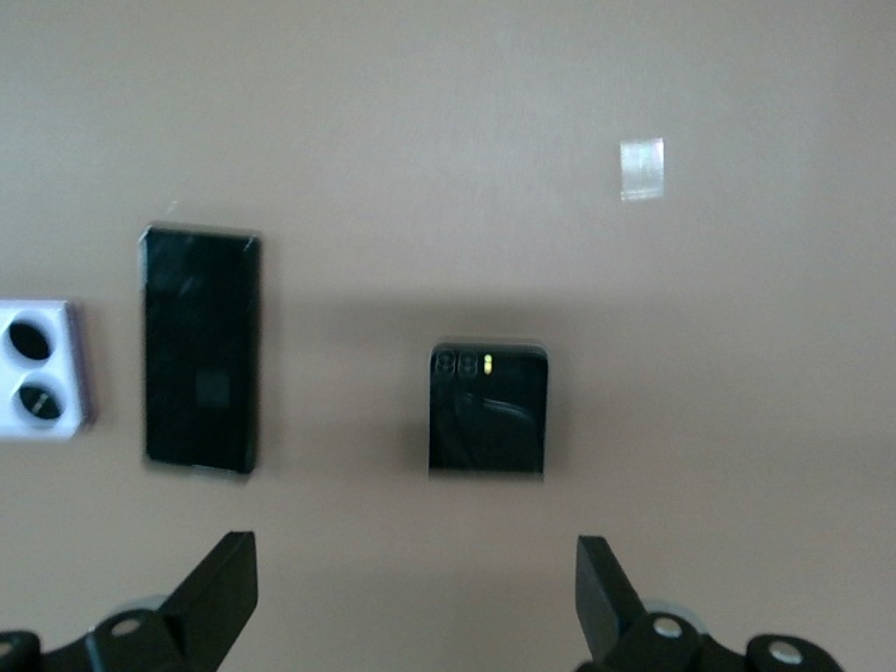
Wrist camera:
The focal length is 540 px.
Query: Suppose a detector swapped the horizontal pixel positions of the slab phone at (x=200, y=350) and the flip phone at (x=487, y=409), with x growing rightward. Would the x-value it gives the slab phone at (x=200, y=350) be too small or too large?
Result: Too large.
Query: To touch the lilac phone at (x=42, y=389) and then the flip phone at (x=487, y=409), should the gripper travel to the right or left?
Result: Right.
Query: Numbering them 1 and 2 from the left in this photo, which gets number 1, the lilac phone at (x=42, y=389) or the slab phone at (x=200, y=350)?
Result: The lilac phone.
